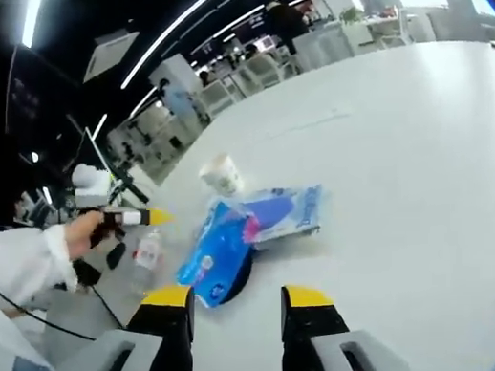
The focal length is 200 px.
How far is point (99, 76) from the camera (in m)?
3.015
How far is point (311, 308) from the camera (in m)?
0.077
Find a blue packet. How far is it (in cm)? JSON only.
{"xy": [209, 270], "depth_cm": 26.2}
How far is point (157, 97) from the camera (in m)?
4.482
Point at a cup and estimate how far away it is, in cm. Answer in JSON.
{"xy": [220, 174], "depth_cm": 38.6}
